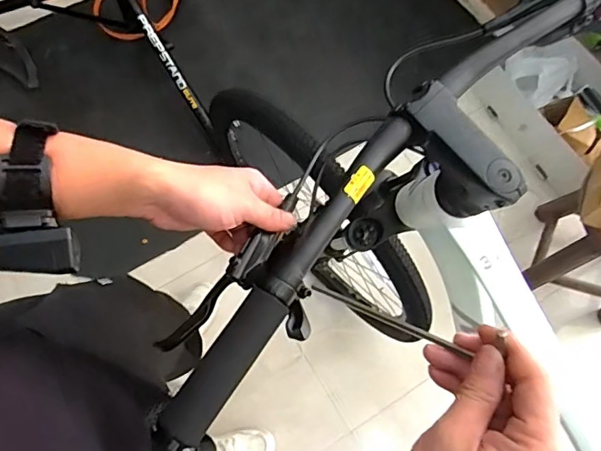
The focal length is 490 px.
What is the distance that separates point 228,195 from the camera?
38.9 centimetres

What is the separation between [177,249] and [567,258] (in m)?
1.05

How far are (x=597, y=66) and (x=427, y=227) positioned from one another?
1.34m

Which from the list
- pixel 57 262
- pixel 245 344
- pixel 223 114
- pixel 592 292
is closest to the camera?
pixel 57 262

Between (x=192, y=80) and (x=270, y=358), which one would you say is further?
(x=192, y=80)

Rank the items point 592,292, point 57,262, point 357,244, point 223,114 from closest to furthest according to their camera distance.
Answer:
1. point 57,262
2. point 357,244
3. point 223,114
4. point 592,292

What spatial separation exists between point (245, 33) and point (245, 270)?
1565mm

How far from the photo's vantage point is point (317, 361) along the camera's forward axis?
1359mm

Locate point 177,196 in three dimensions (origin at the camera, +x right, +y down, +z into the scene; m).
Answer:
(-0.094, -0.022, 0.373)

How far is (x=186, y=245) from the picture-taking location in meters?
1.45

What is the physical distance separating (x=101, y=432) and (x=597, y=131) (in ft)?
5.03

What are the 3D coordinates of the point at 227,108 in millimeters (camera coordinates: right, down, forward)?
(-154, -245, 1029)

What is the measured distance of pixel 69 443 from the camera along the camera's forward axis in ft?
0.98

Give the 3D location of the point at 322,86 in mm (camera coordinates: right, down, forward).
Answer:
(79, -511, 1808)

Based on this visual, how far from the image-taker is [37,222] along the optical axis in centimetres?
35.0

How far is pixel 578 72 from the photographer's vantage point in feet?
5.22

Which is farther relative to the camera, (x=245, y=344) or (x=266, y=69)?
(x=266, y=69)

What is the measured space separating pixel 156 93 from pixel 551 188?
1.38 metres

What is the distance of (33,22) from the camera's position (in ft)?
5.85

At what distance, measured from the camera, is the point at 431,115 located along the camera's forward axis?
1.441ft

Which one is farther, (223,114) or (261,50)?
(261,50)

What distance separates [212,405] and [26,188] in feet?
0.67

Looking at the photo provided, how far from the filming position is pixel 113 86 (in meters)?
1.78
